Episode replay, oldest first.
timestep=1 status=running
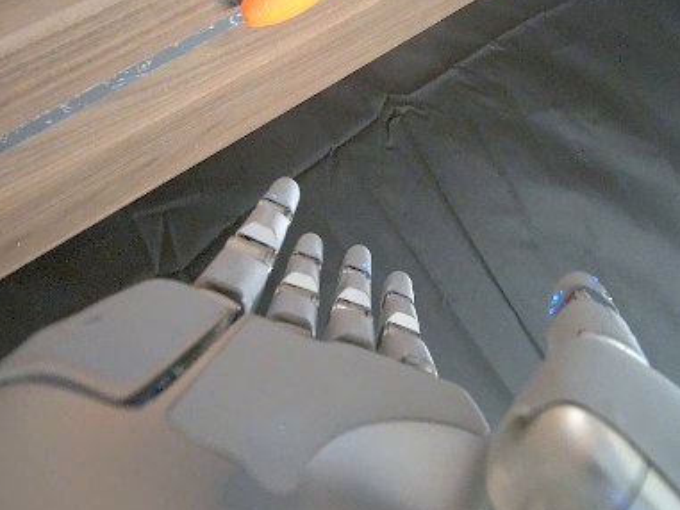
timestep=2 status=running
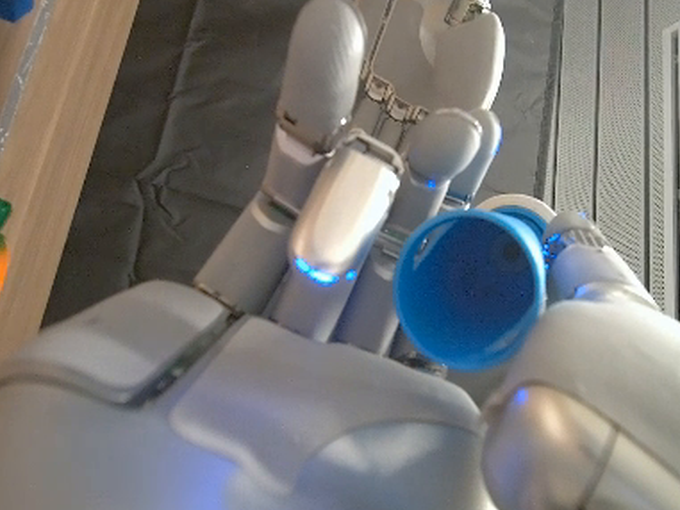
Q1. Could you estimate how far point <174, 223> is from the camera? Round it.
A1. approx. 0.56 meters

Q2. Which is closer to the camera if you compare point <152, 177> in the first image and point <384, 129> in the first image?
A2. point <152, 177> in the first image

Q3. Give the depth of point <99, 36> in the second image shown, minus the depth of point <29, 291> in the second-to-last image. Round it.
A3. -0.08 meters

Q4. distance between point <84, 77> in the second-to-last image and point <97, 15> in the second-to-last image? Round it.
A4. approx. 0.06 meters

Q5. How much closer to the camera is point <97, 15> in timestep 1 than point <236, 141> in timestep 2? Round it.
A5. 0.34 meters

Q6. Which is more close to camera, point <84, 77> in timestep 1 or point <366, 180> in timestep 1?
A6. point <84, 77> in timestep 1

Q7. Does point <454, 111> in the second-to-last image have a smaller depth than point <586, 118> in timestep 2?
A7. yes

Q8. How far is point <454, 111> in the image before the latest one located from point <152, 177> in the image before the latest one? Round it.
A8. approx. 0.43 meters

